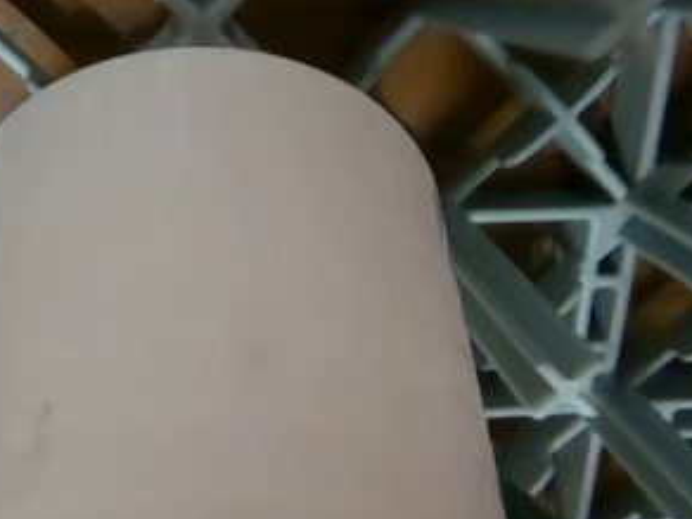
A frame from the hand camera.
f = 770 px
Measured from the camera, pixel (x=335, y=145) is 8 centimetres away.
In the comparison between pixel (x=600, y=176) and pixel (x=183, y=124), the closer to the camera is pixel (x=183, y=124).
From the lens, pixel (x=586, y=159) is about 19 centimetres away.
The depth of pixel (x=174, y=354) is 7 centimetres.
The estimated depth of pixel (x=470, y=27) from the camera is 15 centimetres.
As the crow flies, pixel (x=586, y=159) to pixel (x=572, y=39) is 9 centimetres.
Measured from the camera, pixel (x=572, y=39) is 11 centimetres away.
